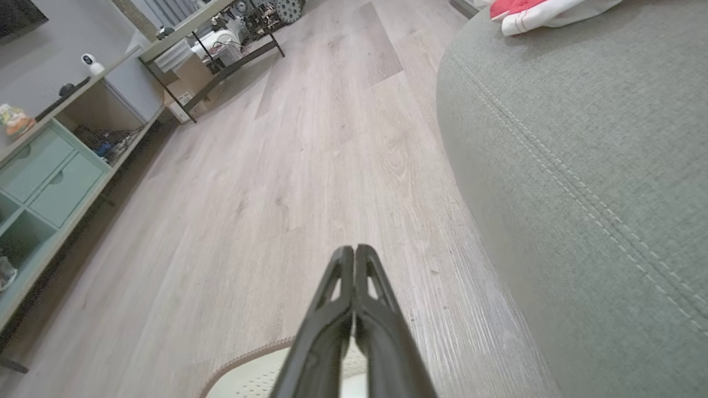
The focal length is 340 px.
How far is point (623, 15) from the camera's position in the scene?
272mm

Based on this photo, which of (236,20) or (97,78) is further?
(236,20)

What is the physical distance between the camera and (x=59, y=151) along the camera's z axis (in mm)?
1521

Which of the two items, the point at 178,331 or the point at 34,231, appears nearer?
the point at 178,331

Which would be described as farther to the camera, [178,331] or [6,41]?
[6,41]

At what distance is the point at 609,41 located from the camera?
0.867ft

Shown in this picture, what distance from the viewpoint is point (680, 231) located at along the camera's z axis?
172mm

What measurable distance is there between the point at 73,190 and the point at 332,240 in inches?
54.96

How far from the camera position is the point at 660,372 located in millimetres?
164

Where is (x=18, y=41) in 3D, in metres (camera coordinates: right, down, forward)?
(-1.933, -0.907, 1.914)

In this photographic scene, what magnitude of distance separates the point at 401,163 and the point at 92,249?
159.2 cm

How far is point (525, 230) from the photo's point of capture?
0.262m

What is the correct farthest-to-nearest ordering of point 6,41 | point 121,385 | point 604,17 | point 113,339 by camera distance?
point 6,41, point 113,339, point 121,385, point 604,17

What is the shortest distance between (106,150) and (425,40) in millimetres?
1811

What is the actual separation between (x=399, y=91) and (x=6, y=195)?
4.997 ft

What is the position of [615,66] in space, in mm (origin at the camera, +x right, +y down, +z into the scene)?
(189, -96, 248)

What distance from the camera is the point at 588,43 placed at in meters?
0.276

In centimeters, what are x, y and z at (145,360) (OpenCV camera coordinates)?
(-53.2, 41.5, 87.0)

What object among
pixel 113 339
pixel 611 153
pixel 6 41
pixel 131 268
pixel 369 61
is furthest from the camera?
pixel 6 41

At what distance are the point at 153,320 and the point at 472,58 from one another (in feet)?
3.425

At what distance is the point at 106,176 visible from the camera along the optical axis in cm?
169.5

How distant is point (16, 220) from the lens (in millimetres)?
1348

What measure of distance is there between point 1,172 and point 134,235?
1.718 feet
